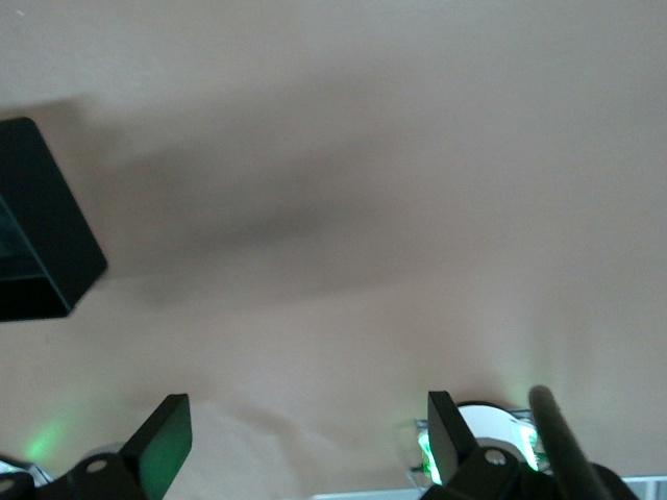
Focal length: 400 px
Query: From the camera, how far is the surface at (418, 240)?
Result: I'd estimate 0.51 meters.
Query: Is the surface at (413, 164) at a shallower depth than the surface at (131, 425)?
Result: Yes
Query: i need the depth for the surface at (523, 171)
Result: Around 0.45 meters.
